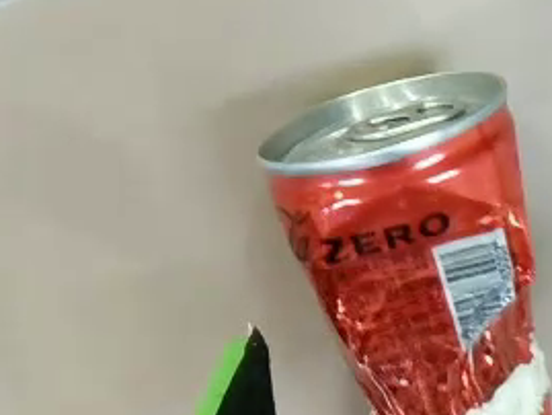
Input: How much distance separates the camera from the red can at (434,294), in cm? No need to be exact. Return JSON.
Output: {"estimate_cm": 13}
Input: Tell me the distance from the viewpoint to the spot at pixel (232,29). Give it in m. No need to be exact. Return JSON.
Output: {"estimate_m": 0.14}
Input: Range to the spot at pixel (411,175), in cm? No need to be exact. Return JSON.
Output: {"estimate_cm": 12}
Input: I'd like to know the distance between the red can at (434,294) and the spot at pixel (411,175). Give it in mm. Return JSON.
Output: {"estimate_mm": 22}
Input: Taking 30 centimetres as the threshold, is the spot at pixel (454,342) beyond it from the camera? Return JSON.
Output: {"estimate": false}
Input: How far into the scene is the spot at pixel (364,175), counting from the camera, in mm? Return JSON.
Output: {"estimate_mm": 122}
